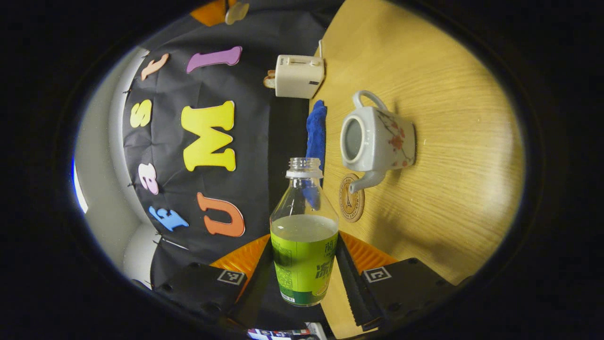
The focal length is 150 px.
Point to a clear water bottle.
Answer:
(305, 264)

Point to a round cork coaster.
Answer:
(350, 204)

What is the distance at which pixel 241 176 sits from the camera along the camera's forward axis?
0.593m

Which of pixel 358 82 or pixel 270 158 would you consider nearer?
pixel 358 82

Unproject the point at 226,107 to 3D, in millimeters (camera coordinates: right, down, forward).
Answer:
(-314, -301, 511)

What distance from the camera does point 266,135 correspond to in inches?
22.27

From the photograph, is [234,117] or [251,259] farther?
[234,117]

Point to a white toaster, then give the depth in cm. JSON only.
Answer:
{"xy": [298, 76], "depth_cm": 35.1}

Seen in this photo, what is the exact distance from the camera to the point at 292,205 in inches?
4.30

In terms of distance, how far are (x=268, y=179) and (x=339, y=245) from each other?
0.527 meters

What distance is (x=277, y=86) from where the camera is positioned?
42.4cm

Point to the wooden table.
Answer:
[448, 189]

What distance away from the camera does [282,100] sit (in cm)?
54.1

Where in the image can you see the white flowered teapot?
[384, 140]

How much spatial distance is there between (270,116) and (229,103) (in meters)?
0.196

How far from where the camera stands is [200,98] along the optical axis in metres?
0.474

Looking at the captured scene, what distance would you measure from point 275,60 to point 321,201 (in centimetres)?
68.4

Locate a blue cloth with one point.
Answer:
[316, 127]

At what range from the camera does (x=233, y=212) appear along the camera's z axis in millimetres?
633

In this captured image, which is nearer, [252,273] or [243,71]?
[252,273]

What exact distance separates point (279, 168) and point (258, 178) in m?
0.100

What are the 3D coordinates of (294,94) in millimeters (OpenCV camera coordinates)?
(-28, -326, 485)

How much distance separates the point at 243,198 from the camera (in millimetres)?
617
